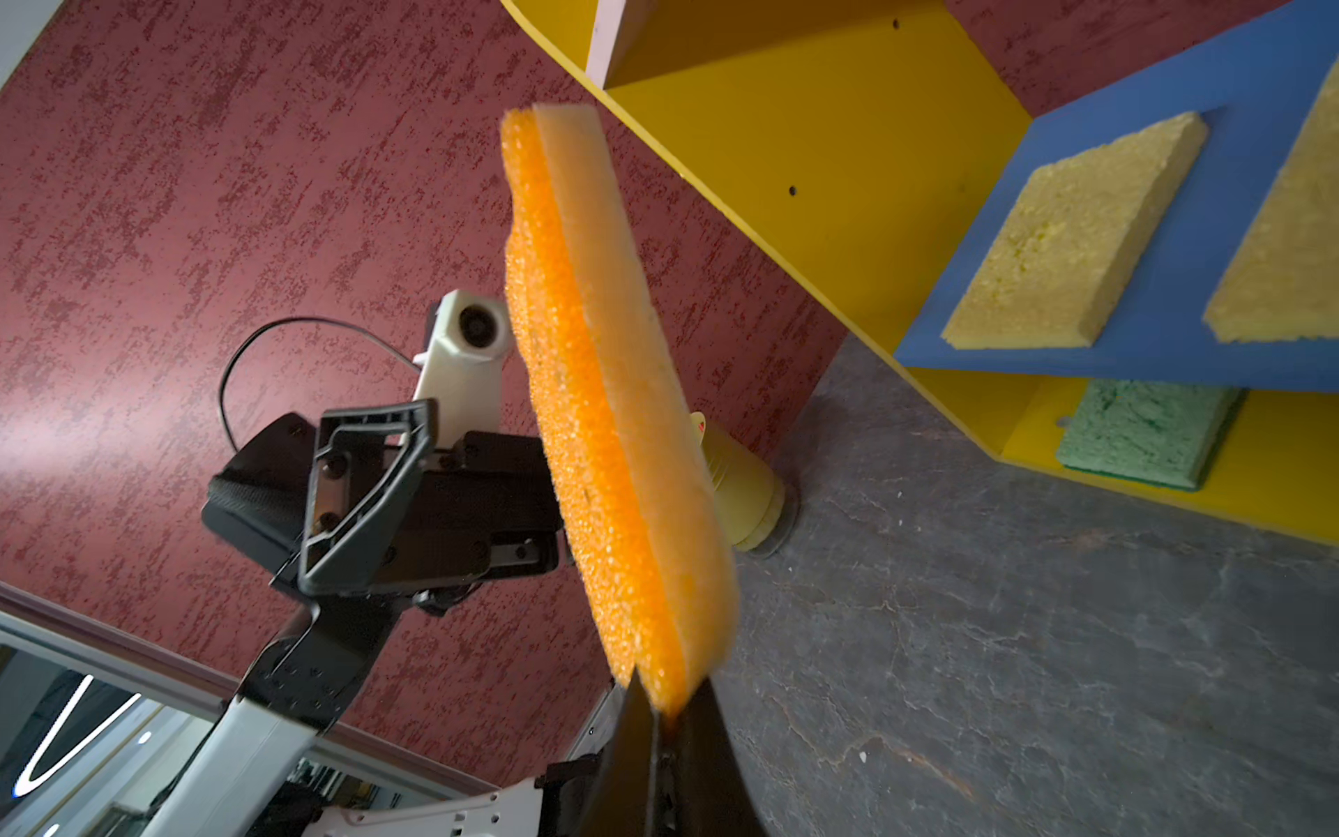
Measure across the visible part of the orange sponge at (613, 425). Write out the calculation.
Physical span ≈ 9.8 cm
Endpoints: (518, 112), (694, 690)
Span in the image = sqrt((694 - 518)^2 + (690 - 112)^2) = 604 px
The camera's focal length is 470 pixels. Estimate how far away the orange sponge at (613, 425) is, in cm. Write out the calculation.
Depth = focal length * physical span / span in the image = 470 * 9.8 / 604 = 7.6 cm
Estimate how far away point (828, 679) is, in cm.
41.4
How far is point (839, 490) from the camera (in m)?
0.529
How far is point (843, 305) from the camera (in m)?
0.329
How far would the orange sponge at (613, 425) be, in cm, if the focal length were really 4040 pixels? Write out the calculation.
Depth = focal length * physical span / span in the image = 4040 * 9.8 / 604 = 65.5 cm
